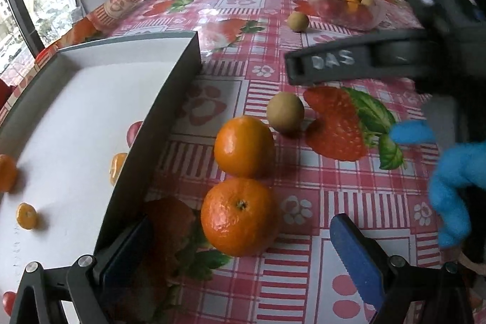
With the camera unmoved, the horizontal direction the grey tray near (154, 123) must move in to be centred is right.
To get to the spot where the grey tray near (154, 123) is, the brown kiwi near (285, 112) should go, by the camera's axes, 0.08 m left, 0.01 m down and 0.01 m back.
